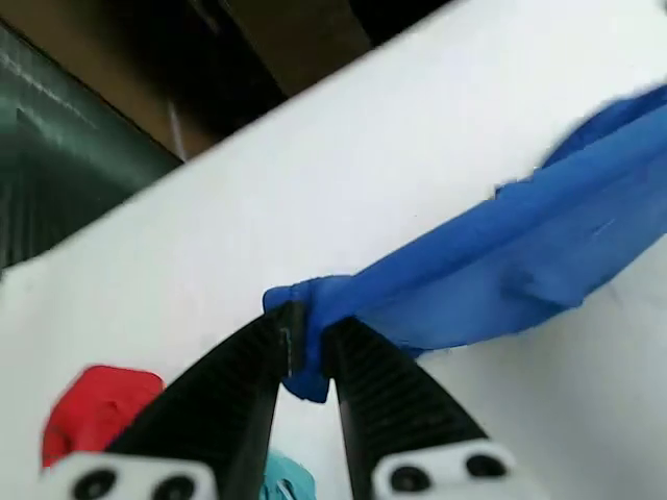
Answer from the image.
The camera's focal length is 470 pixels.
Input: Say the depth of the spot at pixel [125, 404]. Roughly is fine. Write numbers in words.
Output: Forty-one centimetres
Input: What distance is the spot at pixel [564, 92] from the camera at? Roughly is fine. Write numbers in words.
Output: Forty-two centimetres
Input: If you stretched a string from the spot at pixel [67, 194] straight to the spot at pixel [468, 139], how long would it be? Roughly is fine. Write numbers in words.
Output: Ninety-seven centimetres
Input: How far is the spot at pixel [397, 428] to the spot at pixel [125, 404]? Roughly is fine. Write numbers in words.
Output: Thirty-nine centimetres
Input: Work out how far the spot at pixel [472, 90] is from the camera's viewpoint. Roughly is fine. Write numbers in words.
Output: Forty-six centimetres
